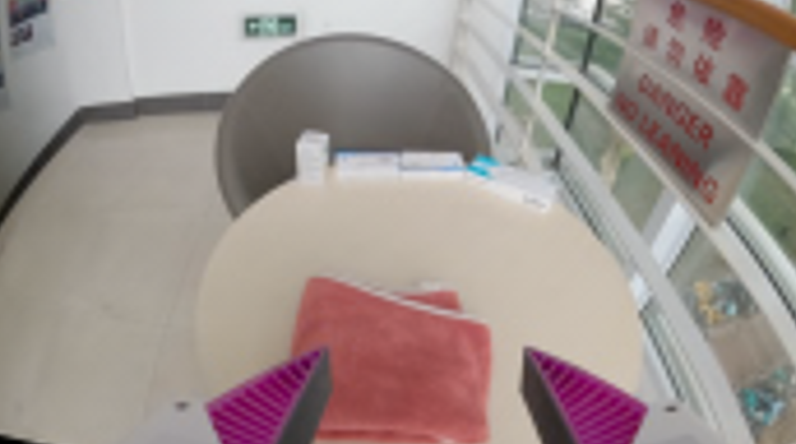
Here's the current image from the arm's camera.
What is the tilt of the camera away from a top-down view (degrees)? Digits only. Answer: 47
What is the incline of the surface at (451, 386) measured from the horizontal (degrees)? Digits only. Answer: 20
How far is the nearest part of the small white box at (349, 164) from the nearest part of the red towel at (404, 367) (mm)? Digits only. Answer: 266
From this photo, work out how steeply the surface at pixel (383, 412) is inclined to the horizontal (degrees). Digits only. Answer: 6
